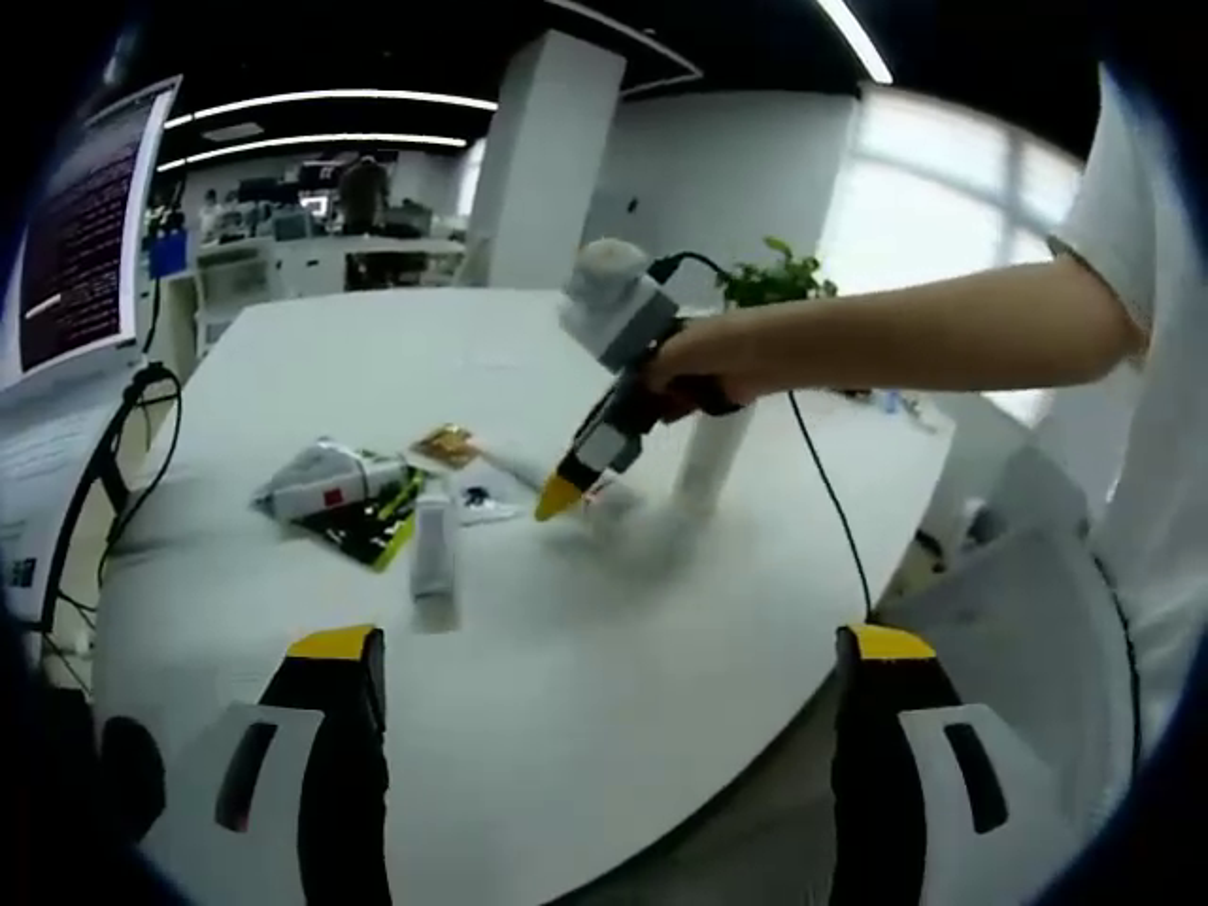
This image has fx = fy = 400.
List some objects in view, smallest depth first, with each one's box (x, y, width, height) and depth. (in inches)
1. green potted plant: [676, 236, 162, 279], 13.9 in
2. computer monitor: [300, 193, 30, 28], 123.0 in

